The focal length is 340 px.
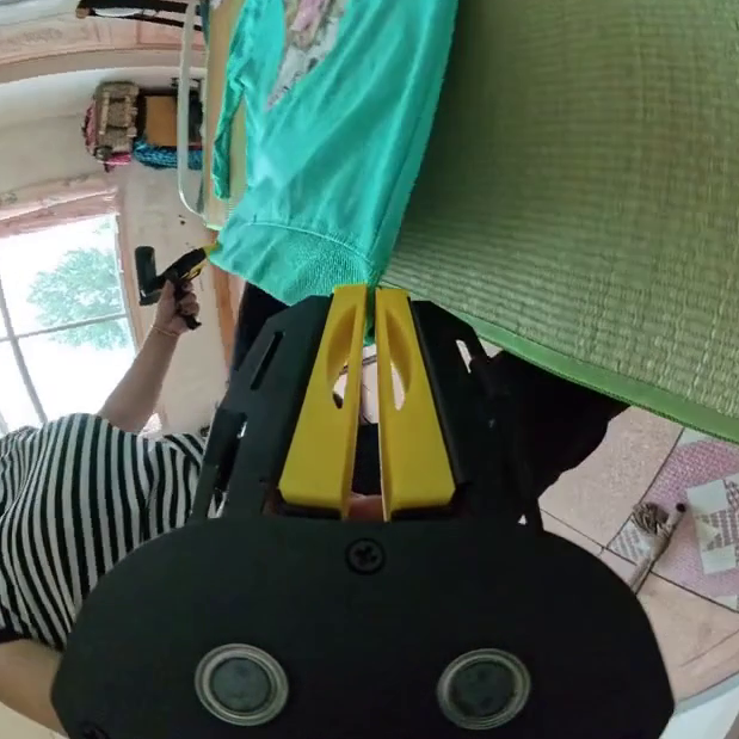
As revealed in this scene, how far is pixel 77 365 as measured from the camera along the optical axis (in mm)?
2735

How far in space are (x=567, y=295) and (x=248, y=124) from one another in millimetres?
726

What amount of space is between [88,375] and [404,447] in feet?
13.415

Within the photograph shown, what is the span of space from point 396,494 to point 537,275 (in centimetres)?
21.5

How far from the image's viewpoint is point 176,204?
2528 mm

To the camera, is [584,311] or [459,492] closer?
[459,492]

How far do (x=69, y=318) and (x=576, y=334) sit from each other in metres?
3.876

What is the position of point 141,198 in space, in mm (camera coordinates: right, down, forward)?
(-2076, -1429, 2310)

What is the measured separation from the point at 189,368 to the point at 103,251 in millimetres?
1514

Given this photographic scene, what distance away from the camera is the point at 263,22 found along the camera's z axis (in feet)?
1.370

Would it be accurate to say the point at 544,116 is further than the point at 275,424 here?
Yes

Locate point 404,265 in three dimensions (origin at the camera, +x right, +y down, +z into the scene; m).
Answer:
(0.036, -0.106, 0.331)

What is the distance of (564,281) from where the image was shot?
206mm

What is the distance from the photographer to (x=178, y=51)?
48.50 inches

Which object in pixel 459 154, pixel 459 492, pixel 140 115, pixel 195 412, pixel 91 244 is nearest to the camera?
pixel 459 492

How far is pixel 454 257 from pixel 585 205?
12.5cm

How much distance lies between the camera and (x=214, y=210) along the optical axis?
3.075ft

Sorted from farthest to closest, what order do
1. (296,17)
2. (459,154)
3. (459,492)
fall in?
(296,17), (459,154), (459,492)

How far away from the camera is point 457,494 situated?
2.71 inches

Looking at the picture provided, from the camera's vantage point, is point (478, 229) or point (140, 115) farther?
point (140, 115)

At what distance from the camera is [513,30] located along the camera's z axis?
154mm

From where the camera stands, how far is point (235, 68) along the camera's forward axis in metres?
0.542

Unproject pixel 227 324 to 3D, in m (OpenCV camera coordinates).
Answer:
(-1.533, -0.446, 3.401)
